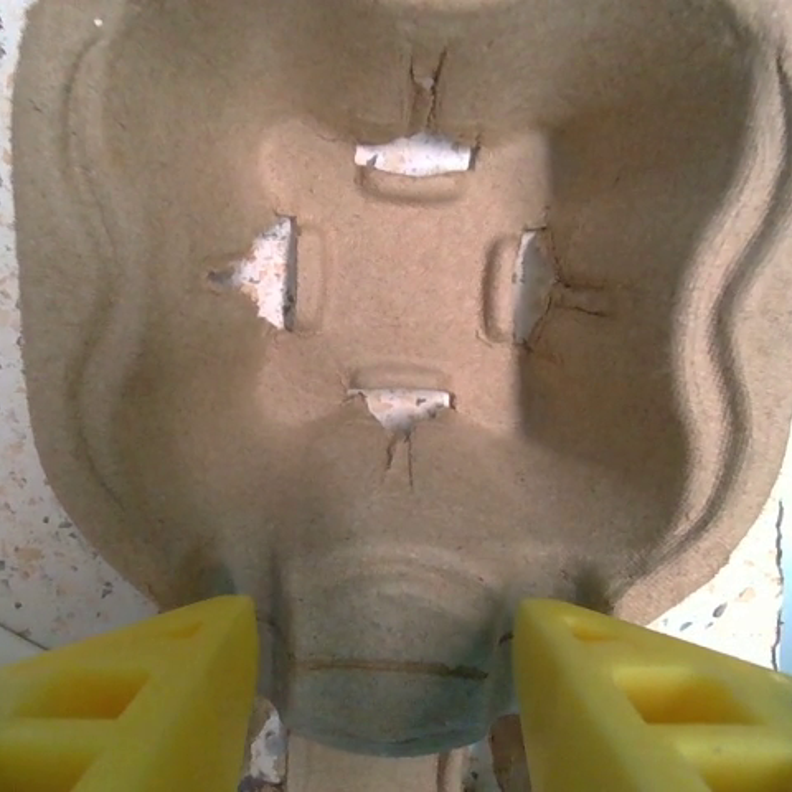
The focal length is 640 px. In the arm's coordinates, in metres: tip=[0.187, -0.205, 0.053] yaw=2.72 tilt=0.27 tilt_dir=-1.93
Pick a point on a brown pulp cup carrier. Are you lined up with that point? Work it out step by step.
Brown pulp cup carrier: at (660, 139)
Spot straight below the gripper: (384, 630)
Error right in the image ~ 0.040 m
Error up in the image ~ 0.069 m
Image right, in the arm's axes = (cos(yaw), sin(yaw)) = (cos(2.72), sin(2.72)) = (-0.912, 0.409)
Image up, in the arm's axes = (-sin(yaw), cos(yaw)) = (-0.409, -0.912)
Move = error right * image right + error up * image up = 0.040 * (-0.912, 0.409) + 0.069 * (-0.409, -0.912) = (-0.065, -0.047) m
Goal = tip + move = (0.187, -0.205) + (-0.065, -0.047) = (0.122, -0.252) m
Distance to move = sqrt((-0.065)**2 + (-0.047)**2) = 0.080 m
Lined up (within 0.02 m)? 0.080 >= 0.02, so no
